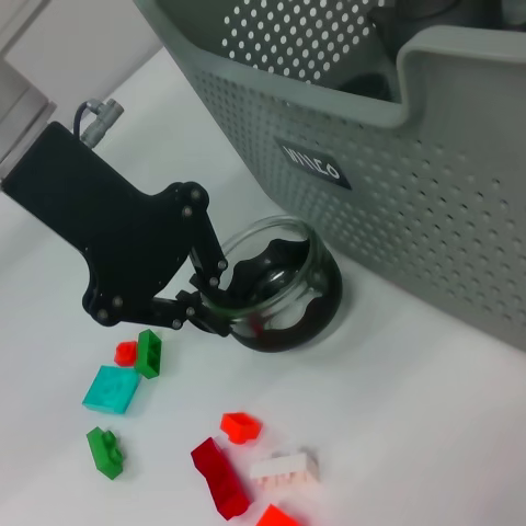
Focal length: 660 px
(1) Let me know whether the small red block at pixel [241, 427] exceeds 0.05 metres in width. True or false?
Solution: false
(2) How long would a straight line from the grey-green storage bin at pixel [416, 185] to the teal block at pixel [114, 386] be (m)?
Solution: 0.256
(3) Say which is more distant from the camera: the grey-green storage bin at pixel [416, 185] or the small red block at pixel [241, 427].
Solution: small red block
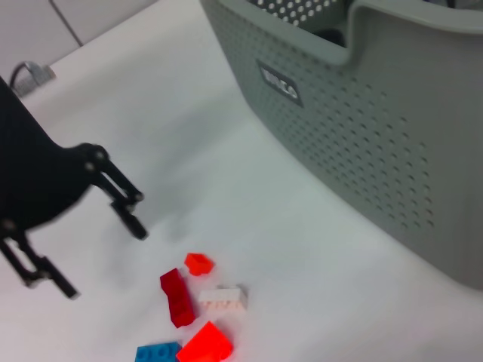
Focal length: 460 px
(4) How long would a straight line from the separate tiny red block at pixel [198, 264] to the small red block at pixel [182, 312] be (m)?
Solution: 0.038
